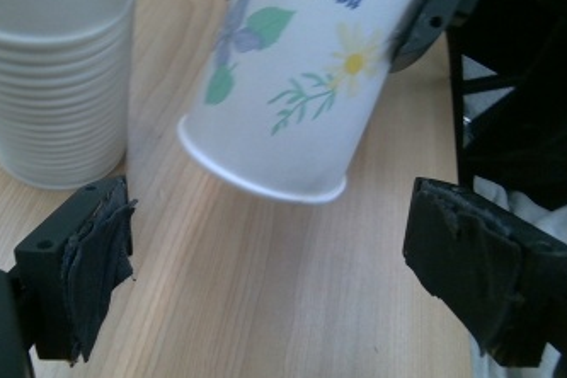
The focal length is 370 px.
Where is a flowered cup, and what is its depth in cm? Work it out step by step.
Location: (273, 125)
Edge pixels: (214, 45), (373, 105)
Size in pixels = sqrt((373 - 214)^2 + (105 - 45)^2) = 170 px
Actual size ≈ 5.3 cm
Depth = focal length * actual size / size in pixels = 370 * 5.3 / 170 = 11.5 cm
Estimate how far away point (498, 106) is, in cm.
33.6
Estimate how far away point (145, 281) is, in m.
0.19
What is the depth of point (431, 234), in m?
0.08
